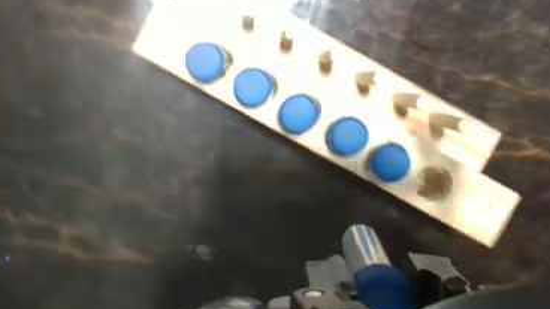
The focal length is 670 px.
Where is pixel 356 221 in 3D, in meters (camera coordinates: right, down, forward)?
(0.058, 0.048, 0.484)

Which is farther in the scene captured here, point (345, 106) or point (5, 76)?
point (5, 76)

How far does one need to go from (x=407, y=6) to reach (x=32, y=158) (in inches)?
11.00

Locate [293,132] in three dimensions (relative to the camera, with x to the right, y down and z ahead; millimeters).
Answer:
(10, -12, 362)

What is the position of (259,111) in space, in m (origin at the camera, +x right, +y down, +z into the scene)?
(-0.009, -0.025, 0.385)

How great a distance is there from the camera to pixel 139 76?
0.462 metres

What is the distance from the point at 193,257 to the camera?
1.586ft

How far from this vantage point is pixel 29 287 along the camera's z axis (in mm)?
482

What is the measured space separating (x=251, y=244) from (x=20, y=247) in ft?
0.535

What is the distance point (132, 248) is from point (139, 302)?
0.130 feet

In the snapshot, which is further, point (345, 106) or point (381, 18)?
point (381, 18)

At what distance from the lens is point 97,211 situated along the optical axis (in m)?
0.476

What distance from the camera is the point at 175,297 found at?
48.7 cm

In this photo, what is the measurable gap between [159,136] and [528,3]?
0.882 ft

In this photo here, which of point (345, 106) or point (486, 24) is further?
point (486, 24)

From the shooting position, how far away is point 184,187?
0.475 metres

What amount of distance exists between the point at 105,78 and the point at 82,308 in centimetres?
16.5

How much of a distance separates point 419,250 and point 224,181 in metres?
0.147

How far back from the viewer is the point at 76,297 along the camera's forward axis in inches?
19.08

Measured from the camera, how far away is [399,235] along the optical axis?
0.487m

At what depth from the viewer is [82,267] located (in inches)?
18.96
